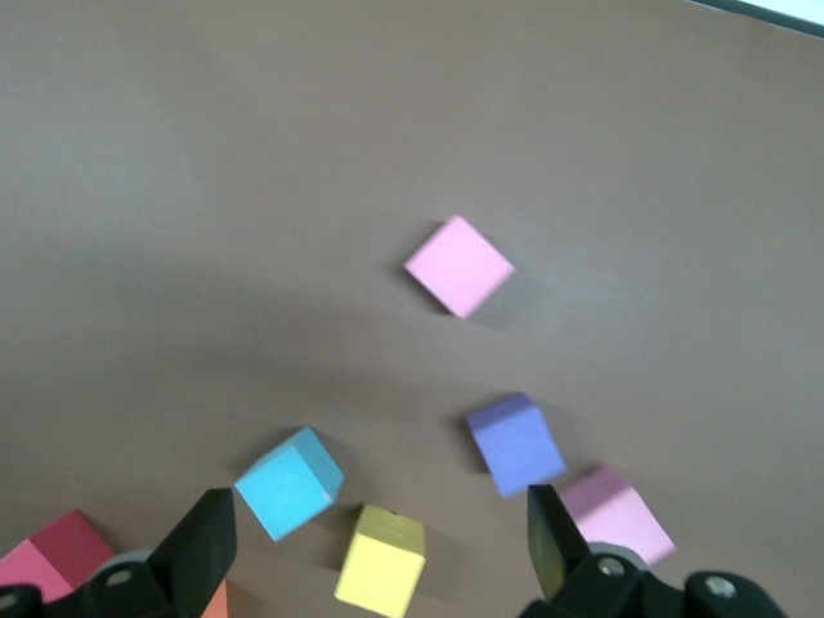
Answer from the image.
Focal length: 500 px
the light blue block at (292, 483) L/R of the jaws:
left
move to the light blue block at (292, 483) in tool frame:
left 8.7 centimetres, down 10.8 centimetres, forward 23.1 centimetres
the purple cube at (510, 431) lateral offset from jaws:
right 9.1 centimetres
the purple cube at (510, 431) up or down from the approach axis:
down
